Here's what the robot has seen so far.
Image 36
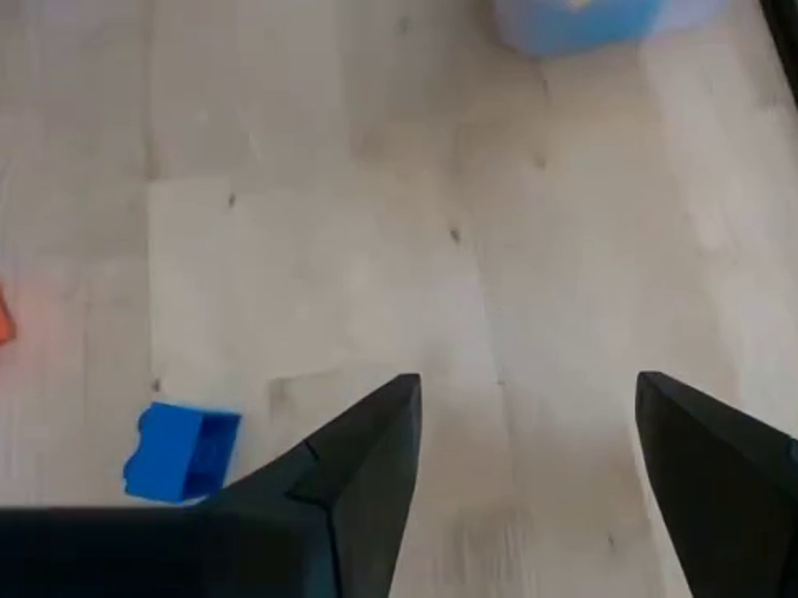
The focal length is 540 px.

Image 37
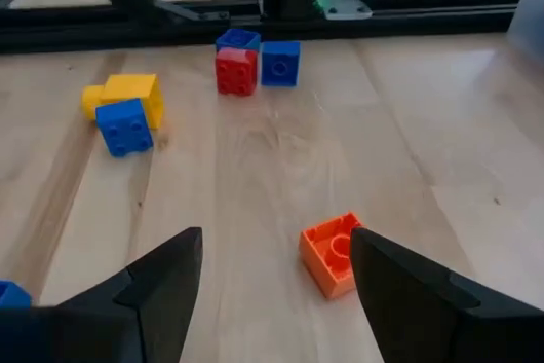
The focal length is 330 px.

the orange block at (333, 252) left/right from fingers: 3.3 centimeters right
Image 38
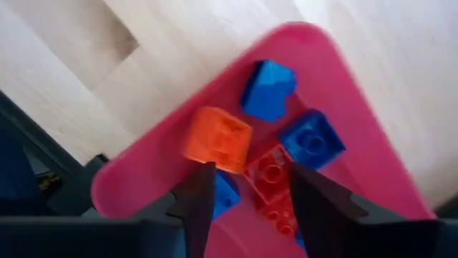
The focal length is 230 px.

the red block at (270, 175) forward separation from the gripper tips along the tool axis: 4.4 centimeters
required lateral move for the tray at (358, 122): right
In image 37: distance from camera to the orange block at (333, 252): 16.6 centimeters
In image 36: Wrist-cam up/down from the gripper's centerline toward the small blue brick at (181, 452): down
